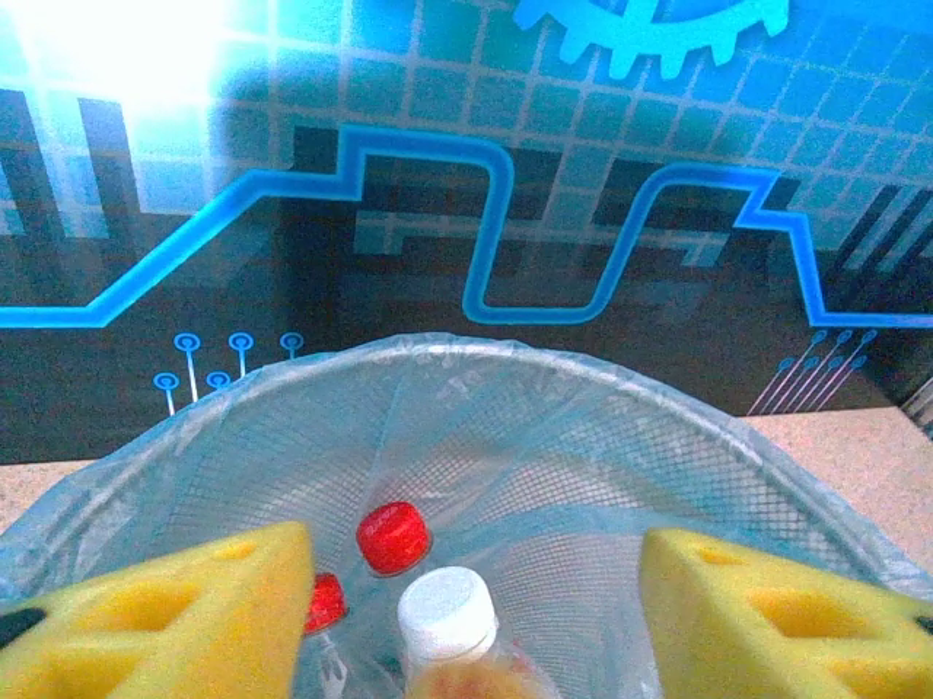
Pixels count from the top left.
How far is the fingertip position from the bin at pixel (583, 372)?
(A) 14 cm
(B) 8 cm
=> (A) 14 cm
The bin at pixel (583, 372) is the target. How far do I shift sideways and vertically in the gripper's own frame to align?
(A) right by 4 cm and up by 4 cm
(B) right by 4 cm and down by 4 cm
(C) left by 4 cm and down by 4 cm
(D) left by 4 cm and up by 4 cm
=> (B) right by 4 cm and down by 4 cm
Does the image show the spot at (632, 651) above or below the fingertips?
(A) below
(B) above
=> (A) below
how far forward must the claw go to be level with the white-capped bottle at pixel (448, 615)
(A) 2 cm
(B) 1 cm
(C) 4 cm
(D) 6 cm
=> (D) 6 cm
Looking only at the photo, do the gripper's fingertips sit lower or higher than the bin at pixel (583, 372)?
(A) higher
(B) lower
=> (B) lower
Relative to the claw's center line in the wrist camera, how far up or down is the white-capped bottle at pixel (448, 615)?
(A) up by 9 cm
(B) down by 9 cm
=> (B) down by 9 cm
